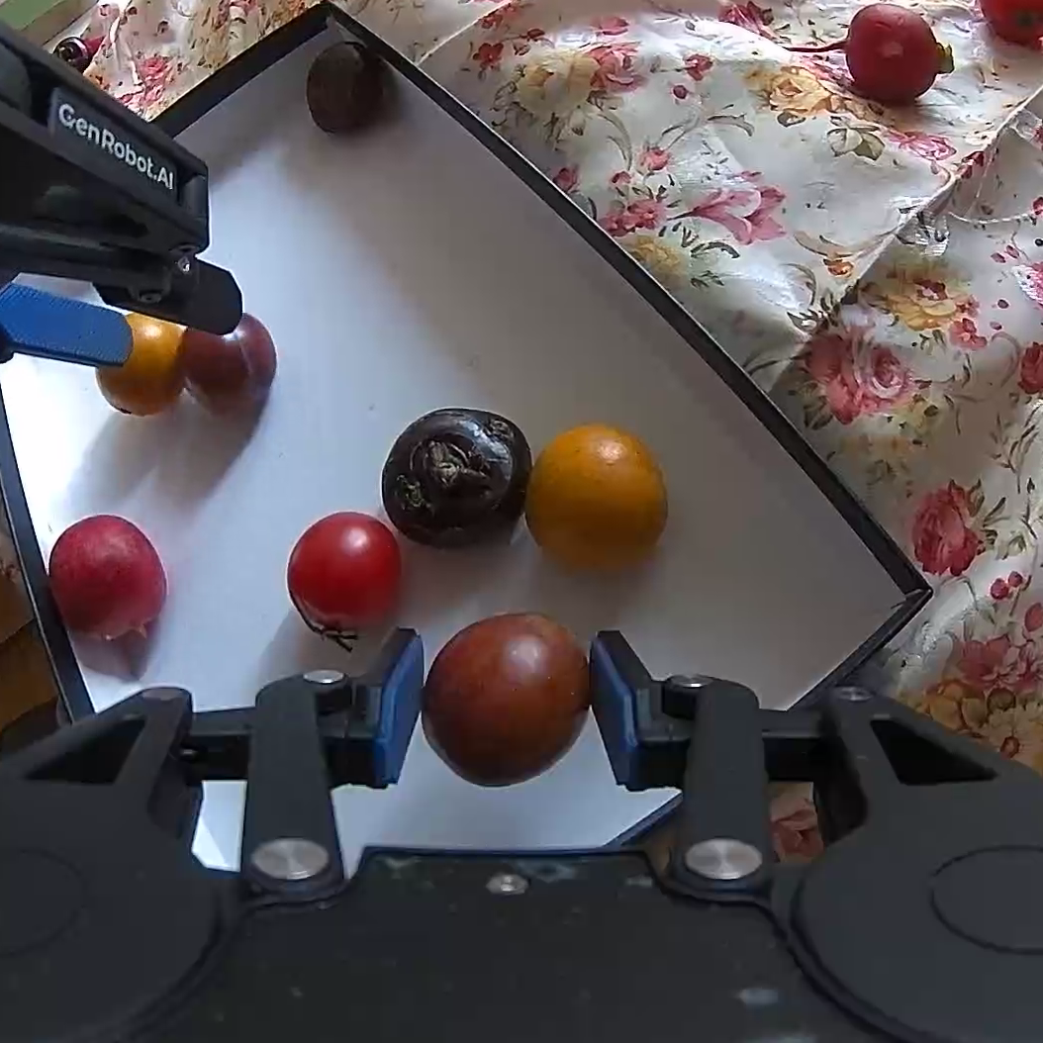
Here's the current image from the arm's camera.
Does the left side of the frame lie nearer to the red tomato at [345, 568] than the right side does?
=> yes
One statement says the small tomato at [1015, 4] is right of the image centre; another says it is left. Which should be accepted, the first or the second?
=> the first
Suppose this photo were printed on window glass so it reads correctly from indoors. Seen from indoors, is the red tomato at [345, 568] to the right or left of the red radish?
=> left
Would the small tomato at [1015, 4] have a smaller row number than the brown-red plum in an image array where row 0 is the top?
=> yes
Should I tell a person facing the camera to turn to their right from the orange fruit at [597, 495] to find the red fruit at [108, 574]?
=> yes
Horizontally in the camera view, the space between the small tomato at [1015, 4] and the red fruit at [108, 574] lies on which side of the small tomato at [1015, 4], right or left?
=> left
